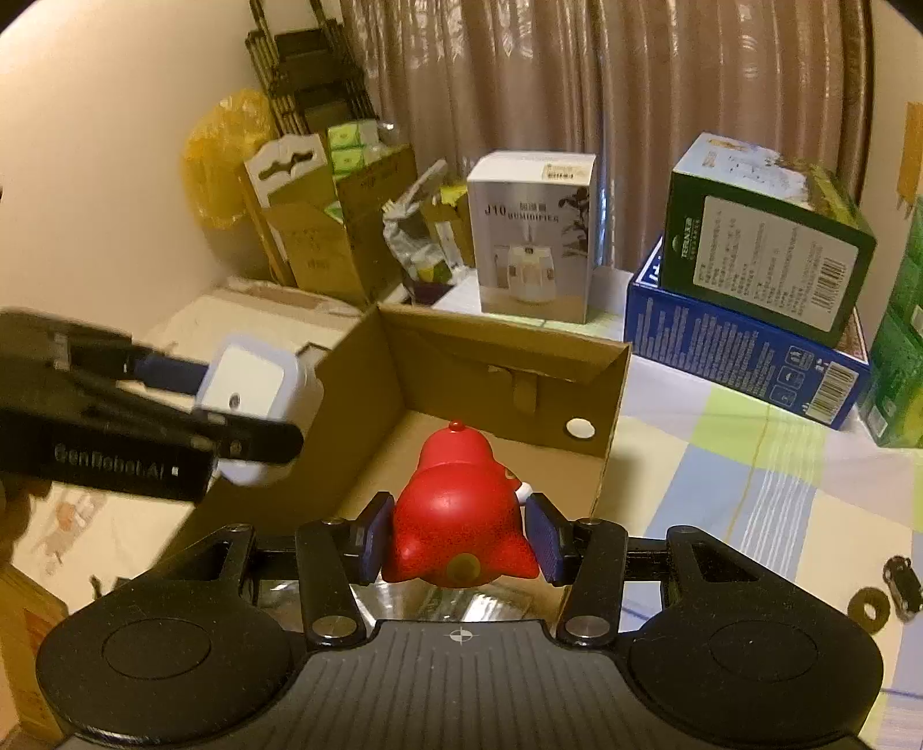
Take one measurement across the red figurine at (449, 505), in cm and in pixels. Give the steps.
Physical span ≈ 3.8 cm
Opposite edges: (392, 513), (517, 497)
Span in pixels = √((517 − 392)² + (513 − 497)²) = 126 px
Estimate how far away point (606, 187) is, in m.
1.269
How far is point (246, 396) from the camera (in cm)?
17.6
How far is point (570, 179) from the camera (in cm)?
39.5
